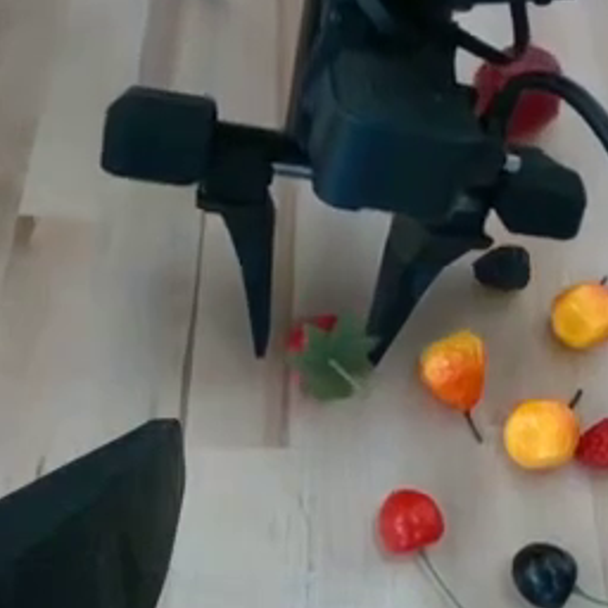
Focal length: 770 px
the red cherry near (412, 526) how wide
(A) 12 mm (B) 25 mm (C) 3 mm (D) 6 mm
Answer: B
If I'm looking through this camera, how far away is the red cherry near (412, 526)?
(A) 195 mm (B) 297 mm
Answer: B
